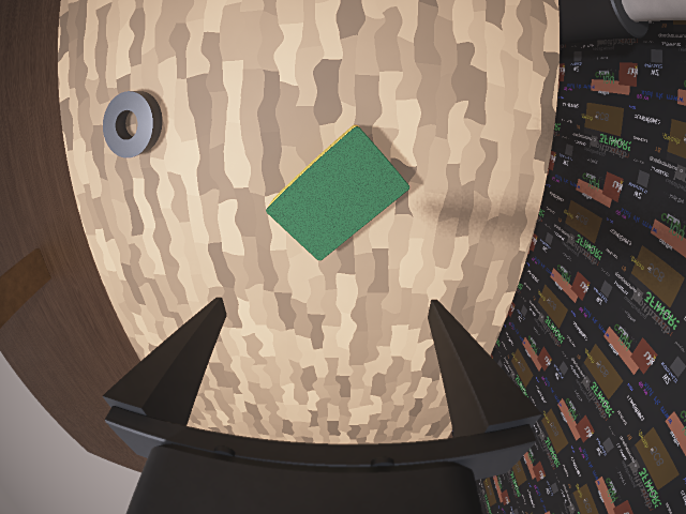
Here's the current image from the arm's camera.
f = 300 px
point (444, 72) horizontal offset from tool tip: right by 9.9 cm
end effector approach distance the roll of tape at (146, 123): 17.1 cm
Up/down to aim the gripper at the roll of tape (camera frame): up
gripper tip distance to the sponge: 16.5 cm
